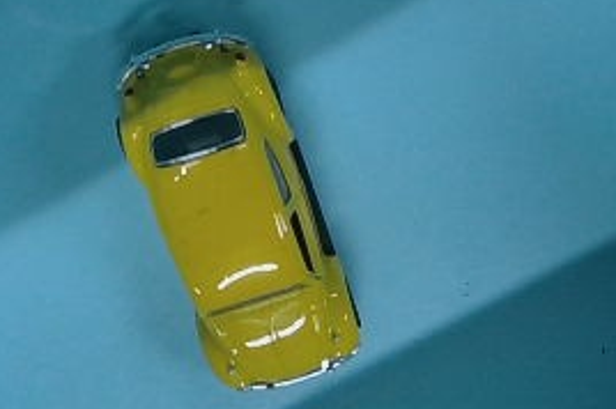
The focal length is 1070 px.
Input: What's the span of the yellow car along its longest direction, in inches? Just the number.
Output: 4.0
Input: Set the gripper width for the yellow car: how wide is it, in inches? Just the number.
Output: 1.7
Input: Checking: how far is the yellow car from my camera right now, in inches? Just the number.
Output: 10.9
